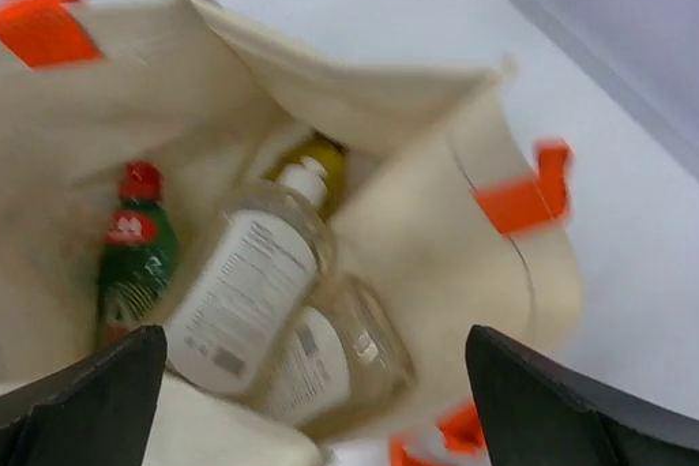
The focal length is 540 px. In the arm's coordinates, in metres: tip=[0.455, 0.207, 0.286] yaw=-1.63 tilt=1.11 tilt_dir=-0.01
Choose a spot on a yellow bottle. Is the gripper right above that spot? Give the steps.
Yellow bottle: pixel (322, 158)
Going straight down, the gripper lands at: (350, 375)
Gap right in the picture ≈ -0.015 m
Gap up in the picture ≈ 0.146 m
Picture right, in the arm's axes = (cos(yaw), sin(yaw)) = (cos(-1.63), sin(-1.63)) = (-0.059, -0.998)
Picture up, in the arm's axes = (-sin(yaw), cos(yaw)) = (0.998, -0.059)
Move = gap right * picture right + gap up * picture up = -0.015 * (-0.059, -0.998) + 0.146 * (0.998, -0.059) = (0.147, 0.006) m
Target = tip + move = (0.455, 0.207) + (0.147, 0.006) = (0.602, 0.213) m
Length of the move = sqrt(0.147^2 + 0.006^2) = 0.147 m
Lined up (within 0.02 m)? 0.147 >= 0.02, so no
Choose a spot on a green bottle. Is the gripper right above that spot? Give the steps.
Green bottle: pixel (135, 260)
Going straight down, the gripper lands at: (350, 375)
Gap right in the picture ≈ -0.140 m
Gap up in the picture ≈ 0.073 m
Picture right, in the arm's axes = (cos(yaw), sin(yaw)) = (cos(-1.63), sin(-1.63)) = (-0.059, -0.998)
Picture up, in the arm's axes = (-sin(yaw), cos(yaw)) = (0.998, -0.059)
Move = gap right * picture right + gap up * picture up = -0.140 * (-0.059, -0.998) + 0.073 * (0.998, -0.059) = (0.081, 0.135) m
Target = tip + move = (0.455, 0.207) + (0.081, 0.135) = (0.536, 0.342) m
Length of the move = sqrt(0.081^2 + 0.135^2) = 0.157 m
Lined up (within 0.02 m)? 0.157 >= 0.02, so no
